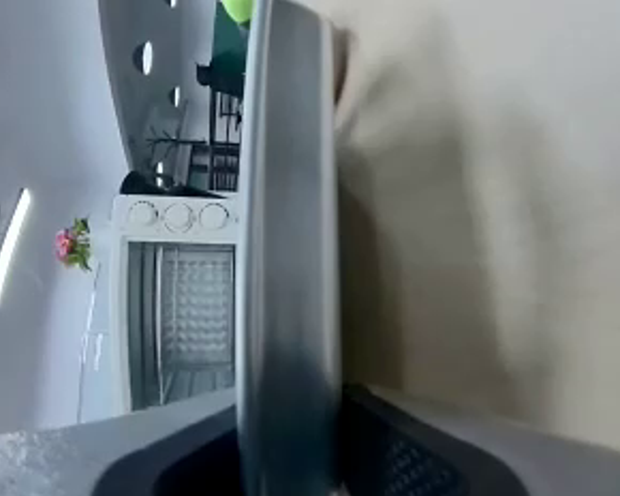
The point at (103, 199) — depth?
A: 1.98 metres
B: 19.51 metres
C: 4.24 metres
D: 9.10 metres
C
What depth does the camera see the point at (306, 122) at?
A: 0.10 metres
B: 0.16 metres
A
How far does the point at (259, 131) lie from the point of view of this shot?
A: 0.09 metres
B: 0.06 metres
A
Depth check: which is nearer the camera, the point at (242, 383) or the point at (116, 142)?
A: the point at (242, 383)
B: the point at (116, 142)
A
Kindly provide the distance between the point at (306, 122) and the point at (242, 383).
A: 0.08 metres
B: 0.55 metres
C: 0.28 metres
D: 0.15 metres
A
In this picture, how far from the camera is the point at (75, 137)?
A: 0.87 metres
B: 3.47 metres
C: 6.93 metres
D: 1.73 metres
B
